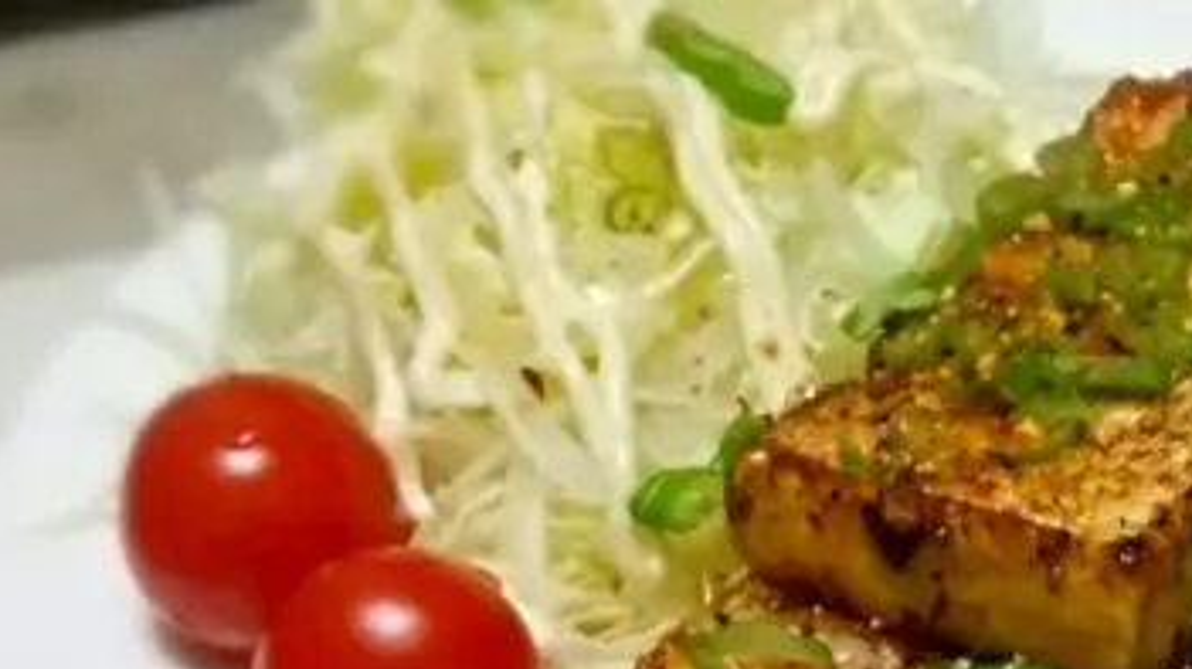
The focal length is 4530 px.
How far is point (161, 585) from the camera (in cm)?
44.9
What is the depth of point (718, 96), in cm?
50.5
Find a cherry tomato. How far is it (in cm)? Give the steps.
Location: (395, 653)
Opposite edges: (253, 667), (531, 643)
Apparent size = sqrt((531 - 253)**2 + (667 - 643)**2) = 279 px
True size ~ 2.7 cm
Distance = focal length * true size / apparent size = 4530 * 2.7 / 279 = 43.8 cm
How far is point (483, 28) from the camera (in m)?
0.515
